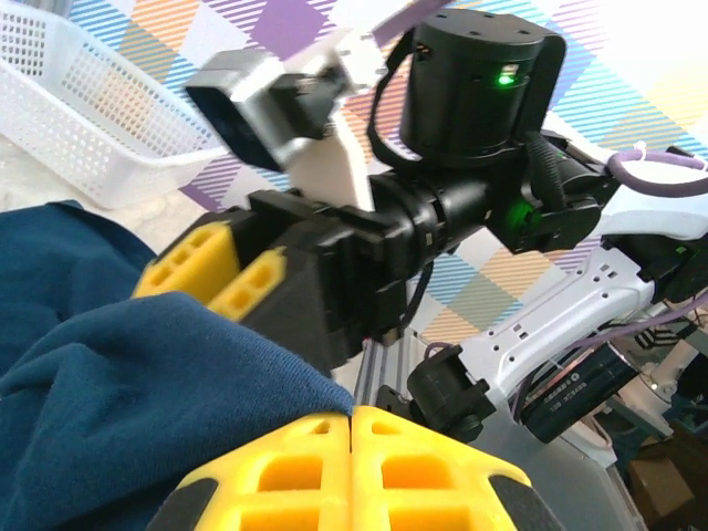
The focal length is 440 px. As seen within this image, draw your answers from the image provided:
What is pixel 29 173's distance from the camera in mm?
514

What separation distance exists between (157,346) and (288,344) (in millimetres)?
57

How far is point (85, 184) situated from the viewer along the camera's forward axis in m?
0.525

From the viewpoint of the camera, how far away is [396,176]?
0.226 m

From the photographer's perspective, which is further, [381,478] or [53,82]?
[53,82]

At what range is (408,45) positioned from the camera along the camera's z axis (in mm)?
201

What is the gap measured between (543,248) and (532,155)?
0.187 ft

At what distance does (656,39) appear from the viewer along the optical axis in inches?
23.35

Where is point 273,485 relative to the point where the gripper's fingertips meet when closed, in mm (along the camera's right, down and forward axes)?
(-13, 1, -21)

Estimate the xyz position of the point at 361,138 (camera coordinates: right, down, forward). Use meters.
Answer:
(0.022, -0.206, 0.697)

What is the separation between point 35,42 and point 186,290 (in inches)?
27.81

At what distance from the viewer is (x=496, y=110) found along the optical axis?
19.6cm

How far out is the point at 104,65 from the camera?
0.692 m

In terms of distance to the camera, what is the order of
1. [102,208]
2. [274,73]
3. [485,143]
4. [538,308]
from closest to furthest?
[274,73] < [485,143] < [538,308] < [102,208]

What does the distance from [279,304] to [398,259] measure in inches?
2.04

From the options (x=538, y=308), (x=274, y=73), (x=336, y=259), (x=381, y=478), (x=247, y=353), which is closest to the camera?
(x=381, y=478)

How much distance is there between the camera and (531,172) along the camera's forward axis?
0.767 feet

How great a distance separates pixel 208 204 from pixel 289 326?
0.674 m

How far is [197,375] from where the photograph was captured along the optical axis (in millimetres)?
98

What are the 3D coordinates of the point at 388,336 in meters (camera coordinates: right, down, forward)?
(0.018, 0.031, 0.192)

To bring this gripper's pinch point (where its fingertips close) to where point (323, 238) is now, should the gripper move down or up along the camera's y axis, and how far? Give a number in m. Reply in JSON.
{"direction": "up", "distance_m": 0.046}

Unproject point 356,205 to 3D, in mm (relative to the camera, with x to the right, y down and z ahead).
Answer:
(4, -26, 186)

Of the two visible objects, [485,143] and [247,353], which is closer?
[247,353]

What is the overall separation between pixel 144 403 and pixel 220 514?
0.187 ft

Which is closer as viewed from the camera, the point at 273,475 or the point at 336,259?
the point at 273,475

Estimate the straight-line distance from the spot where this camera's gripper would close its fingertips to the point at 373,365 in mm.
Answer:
560

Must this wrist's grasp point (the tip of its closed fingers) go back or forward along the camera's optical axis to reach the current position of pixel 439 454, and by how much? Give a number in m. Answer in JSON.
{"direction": "back", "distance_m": 0.023}
